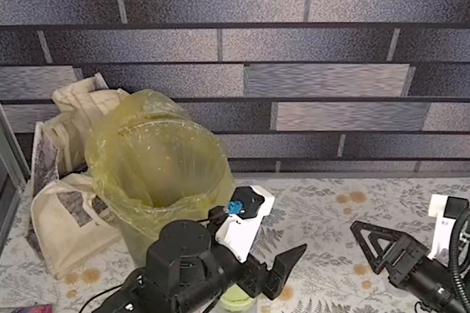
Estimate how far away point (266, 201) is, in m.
0.598
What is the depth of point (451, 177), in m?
1.238
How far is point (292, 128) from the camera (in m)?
1.167
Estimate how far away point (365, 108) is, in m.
1.137
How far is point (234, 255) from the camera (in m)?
0.627
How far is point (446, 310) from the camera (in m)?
0.634
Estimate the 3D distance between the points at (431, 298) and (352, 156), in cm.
65.0
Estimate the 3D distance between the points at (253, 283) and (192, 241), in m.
0.133
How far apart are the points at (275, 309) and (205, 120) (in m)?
0.468
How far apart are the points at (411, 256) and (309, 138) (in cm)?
60.9
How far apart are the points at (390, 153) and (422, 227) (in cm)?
21.3
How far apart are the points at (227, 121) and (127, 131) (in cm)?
29.3
